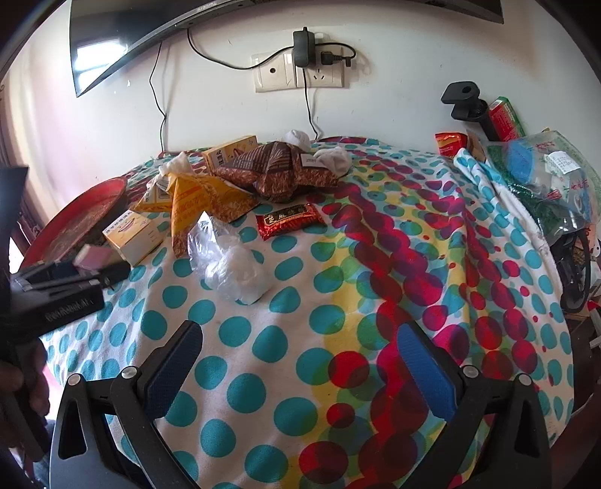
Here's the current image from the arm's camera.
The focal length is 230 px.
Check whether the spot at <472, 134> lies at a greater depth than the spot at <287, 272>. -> Yep.
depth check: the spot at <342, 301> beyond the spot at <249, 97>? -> Nope.
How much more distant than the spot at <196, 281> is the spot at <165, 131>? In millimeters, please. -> 271
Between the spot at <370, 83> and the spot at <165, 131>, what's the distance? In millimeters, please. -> 492
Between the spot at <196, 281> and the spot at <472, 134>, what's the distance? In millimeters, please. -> 513
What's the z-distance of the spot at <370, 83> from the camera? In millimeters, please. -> 320
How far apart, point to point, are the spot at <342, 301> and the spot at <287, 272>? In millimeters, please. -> 50
